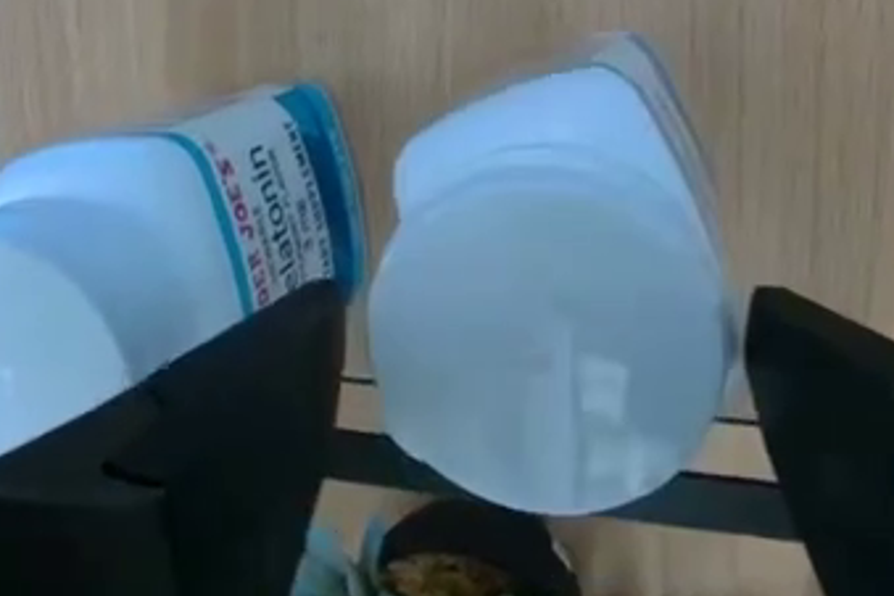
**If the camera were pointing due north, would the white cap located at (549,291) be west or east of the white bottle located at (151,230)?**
East.

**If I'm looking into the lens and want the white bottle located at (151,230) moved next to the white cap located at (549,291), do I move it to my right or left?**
Left.

